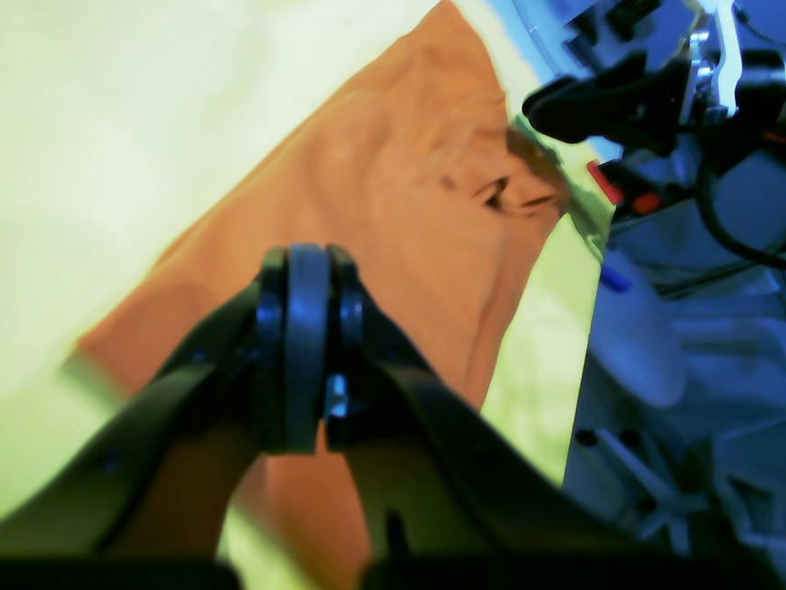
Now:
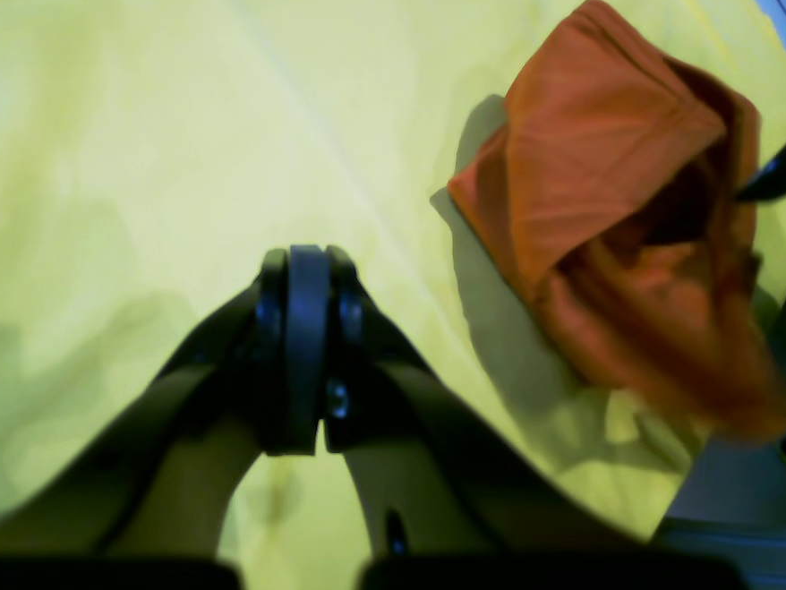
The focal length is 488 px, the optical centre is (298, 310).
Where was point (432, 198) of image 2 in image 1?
[62, 361]
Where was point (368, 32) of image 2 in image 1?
out of view
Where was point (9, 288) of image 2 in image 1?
out of view
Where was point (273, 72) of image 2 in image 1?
out of view
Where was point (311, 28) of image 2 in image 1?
out of view
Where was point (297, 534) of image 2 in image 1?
out of view
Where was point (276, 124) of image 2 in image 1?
out of view
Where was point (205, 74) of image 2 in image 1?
out of view
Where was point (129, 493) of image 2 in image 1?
on the gripper
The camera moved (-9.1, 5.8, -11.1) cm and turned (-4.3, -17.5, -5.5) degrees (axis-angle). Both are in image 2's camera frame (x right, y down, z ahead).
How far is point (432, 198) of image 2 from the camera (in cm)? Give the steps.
In image 1: (62, 361)
Lens distortion: small
With the camera's turn undone = (62, 361) rotated by (4.3, 17.5, 5.5) degrees = (225, 307)
Disparity in x = 225 − 432 = -207 px
Pixels from centre = 225 − 298 = -73 px
Depth = (focal length × move right − pixels from centre × move ahead) / disparity = (488 × (-9.1) − (-73) × (-11.1)) / (-207) = (-4440.8 − 810.3) / (-207) = -5251.1 / (-207) = 25.4 cm
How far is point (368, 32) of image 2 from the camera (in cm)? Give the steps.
In image 1: out of view, so can't triangulate
Depth ≈ 26.9 cm
